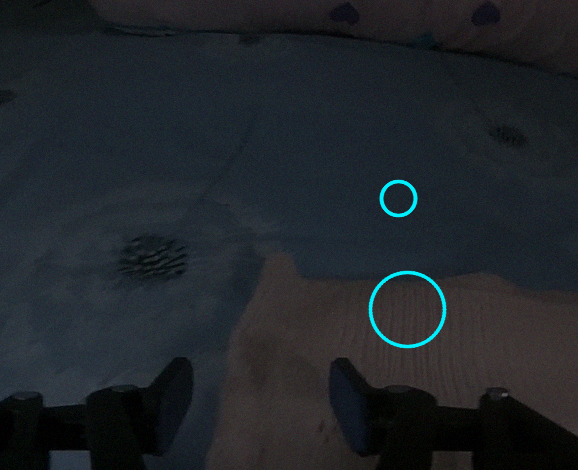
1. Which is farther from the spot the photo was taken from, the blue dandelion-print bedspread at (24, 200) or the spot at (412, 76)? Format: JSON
{"estimate": "spot at (412, 76)"}
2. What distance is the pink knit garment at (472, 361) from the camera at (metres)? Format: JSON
{"estimate_m": 0.20}
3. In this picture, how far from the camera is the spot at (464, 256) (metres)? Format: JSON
{"estimate_m": 0.27}
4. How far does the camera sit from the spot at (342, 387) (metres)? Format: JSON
{"estimate_m": 0.12}
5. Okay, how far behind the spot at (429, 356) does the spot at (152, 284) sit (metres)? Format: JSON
{"estimate_m": 0.04}
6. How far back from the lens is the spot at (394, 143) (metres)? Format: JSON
{"estimate_m": 0.38}
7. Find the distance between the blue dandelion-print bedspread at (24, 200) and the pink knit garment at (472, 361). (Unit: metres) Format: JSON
{"estimate_m": 0.32}
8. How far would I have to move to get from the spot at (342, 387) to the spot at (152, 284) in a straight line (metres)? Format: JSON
{"estimate_m": 0.15}
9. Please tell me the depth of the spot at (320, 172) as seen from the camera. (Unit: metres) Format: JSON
{"estimate_m": 0.34}
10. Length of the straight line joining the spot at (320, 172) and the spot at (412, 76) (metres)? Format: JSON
{"estimate_m": 0.25}
